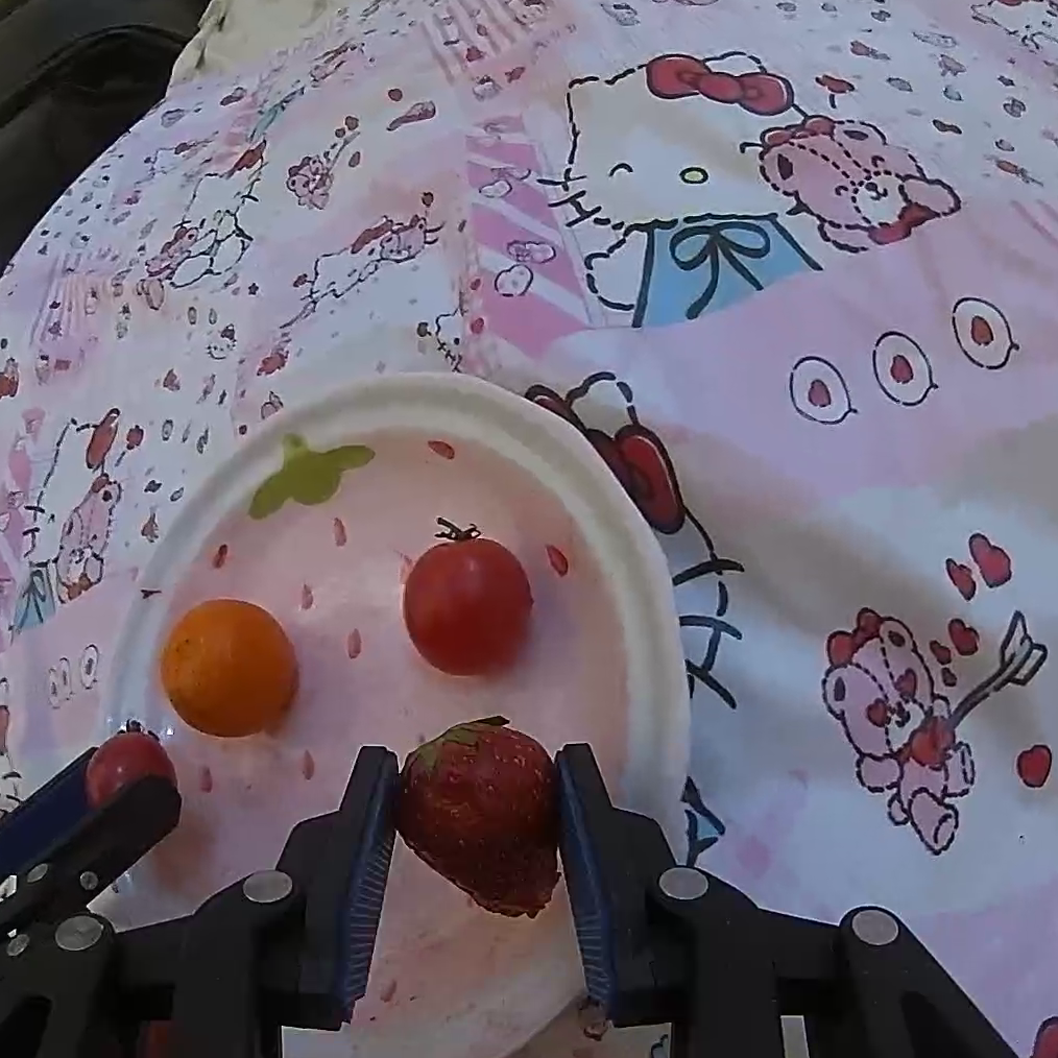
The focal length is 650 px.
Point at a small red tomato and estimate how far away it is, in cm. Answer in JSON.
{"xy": [469, 598], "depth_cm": 15.1}
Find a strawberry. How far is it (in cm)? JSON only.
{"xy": [480, 804], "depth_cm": 10.4}
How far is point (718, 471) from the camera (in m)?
0.129
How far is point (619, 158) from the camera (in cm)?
17.1
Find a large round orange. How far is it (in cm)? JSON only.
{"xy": [225, 664], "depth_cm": 17.7}
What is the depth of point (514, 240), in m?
0.173
